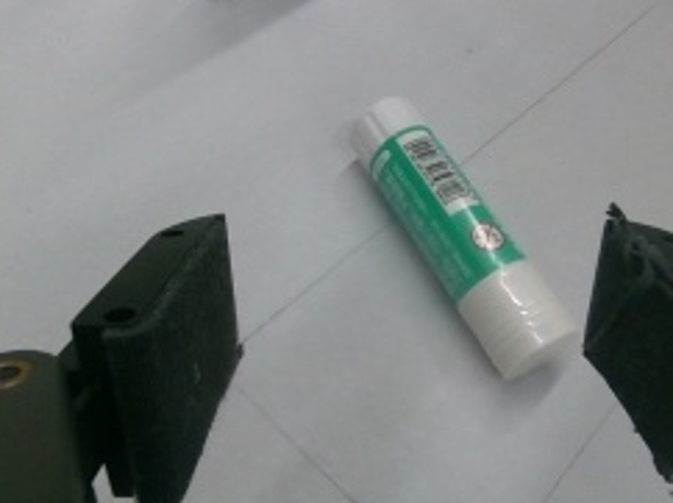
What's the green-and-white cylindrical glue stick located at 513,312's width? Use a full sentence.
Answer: The green-and-white cylindrical glue stick located at 513,312 has a width of 2.3 cm.
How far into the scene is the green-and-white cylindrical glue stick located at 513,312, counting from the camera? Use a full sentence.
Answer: From where the picture was taken, the green-and-white cylindrical glue stick located at 513,312 is about 16.8 cm away.
